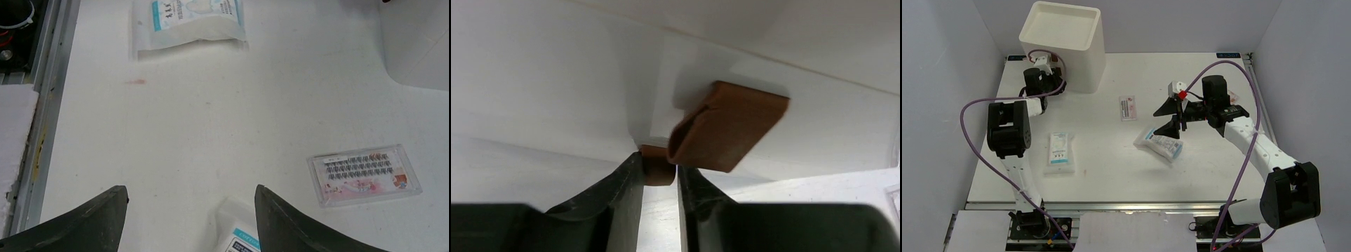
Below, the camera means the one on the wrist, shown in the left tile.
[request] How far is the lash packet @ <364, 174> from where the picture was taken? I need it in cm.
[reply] 36.6
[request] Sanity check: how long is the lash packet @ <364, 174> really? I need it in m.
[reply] 0.125
